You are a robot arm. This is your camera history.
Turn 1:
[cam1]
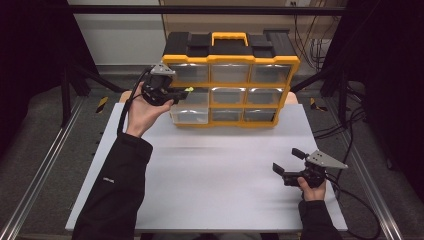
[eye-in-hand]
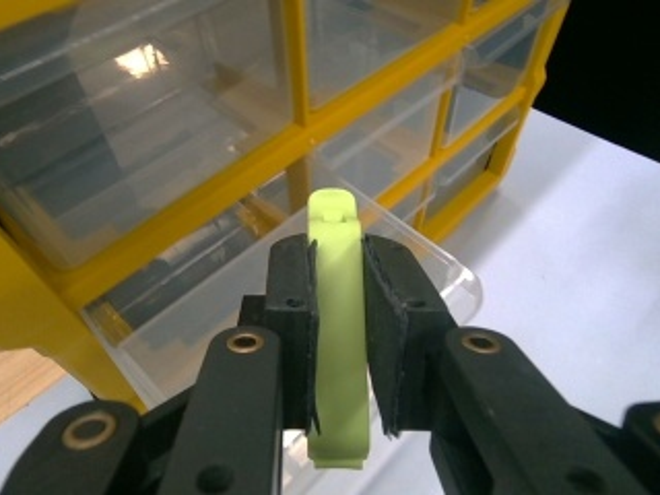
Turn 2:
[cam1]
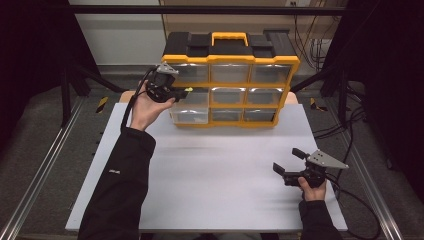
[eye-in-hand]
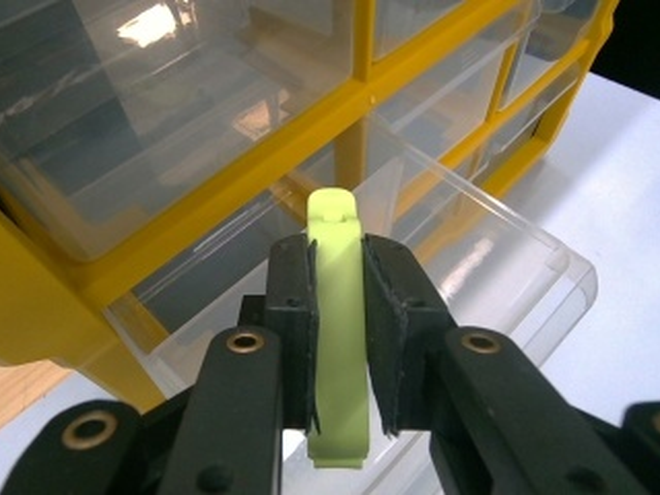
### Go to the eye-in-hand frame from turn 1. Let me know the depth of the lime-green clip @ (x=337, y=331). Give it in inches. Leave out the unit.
3.5

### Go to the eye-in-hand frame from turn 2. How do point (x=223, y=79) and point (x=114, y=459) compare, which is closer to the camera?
point (x=114, y=459)

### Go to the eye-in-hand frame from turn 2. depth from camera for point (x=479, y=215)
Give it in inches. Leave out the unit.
6.3

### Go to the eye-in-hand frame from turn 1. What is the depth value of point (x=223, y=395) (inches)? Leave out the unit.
2.3

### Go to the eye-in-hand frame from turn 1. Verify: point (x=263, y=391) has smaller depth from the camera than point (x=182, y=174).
Yes

